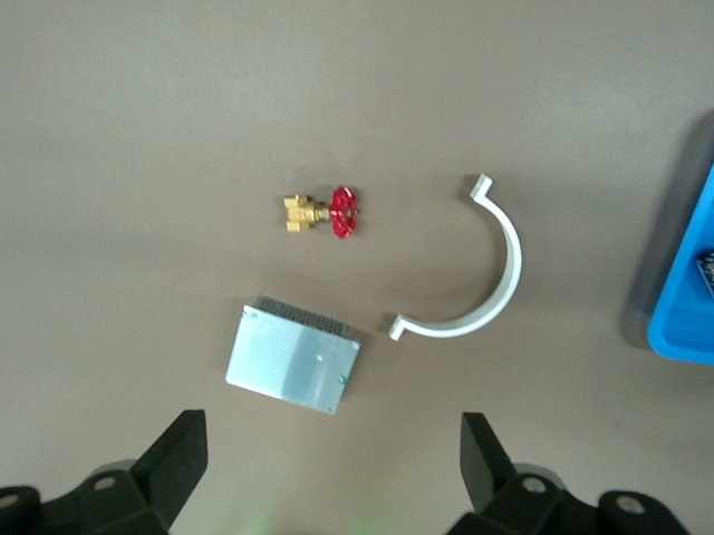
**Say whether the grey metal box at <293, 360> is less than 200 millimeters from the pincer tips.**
No

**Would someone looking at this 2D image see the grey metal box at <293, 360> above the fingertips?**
Yes

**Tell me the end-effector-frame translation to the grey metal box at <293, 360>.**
Left 63 millimeters, down 62 millimeters and forward 306 millimeters

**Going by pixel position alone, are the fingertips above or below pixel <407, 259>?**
Below

